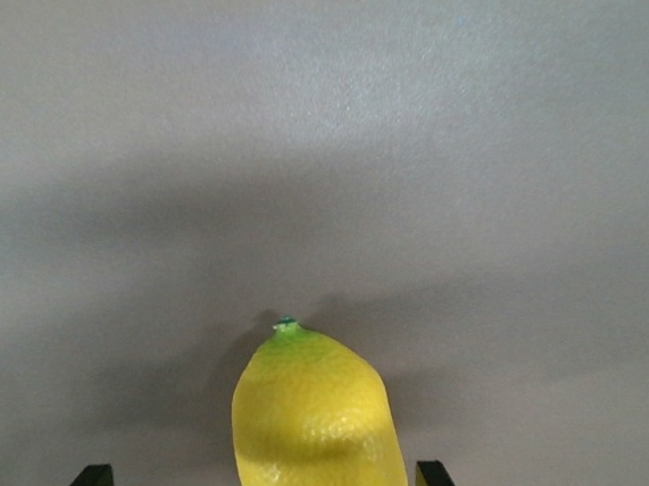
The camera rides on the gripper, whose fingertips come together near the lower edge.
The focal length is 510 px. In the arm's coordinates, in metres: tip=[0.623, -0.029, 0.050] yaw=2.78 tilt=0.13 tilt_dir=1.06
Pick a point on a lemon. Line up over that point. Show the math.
Lemon: at (321, 469)
Going straight down, the gripper lands at: (266, 468)
Offset right in the picture ≈ 0.017 m
Offset up in the picture ≈ 0.002 m
Picture right, in the arm's axes = (cos(yaw), sin(yaw)) = (cos(2.78), sin(2.78)) = (-0.935, 0.354)
Picture up, in the arm's axes = (-sin(yaw), cos(yaw)) = (-0.354, -0.935)
Move = offset right × picture right + offset up × picture up = 0.017 × (-0.935, 0.354) + 0.002 × (-0.354, -0.935) = (-0.017, 0.004) m
Target = tip + move = (0.623, -0.029) + (-0.017, 0.004) = (0.606, -0.025) m
Length of the move = √((-0.017)² + 0.004²) = 0.017 m
Already lined up (within 0.02 m)? 0.017 < 0.02, so yes
